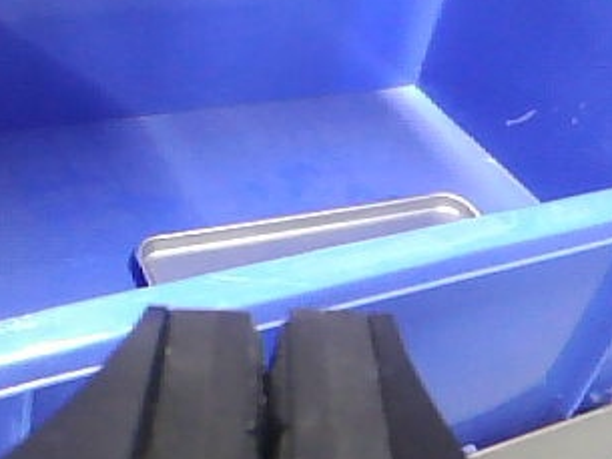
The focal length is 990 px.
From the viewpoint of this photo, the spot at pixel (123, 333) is 30.2 cm away.
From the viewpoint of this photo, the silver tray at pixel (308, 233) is 61.6 cm away.
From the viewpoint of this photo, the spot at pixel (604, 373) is 55.6 cm away.
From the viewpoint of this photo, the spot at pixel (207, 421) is 9.7 cm away.
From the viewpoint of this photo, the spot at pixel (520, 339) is 46.8 cm away.
